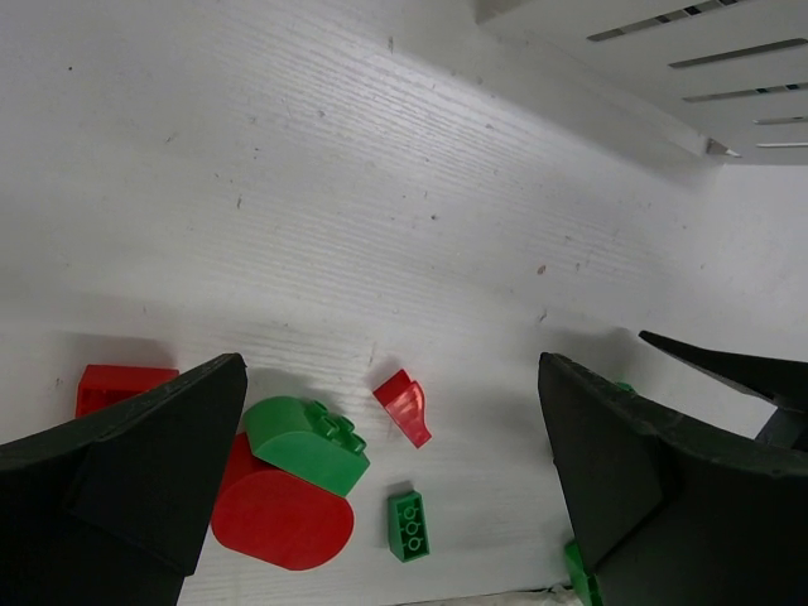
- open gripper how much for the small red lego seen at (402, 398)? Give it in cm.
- 1.8 cm.
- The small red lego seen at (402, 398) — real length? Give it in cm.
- 3.2 cm.
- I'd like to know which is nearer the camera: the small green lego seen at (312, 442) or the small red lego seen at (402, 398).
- The small green lego.
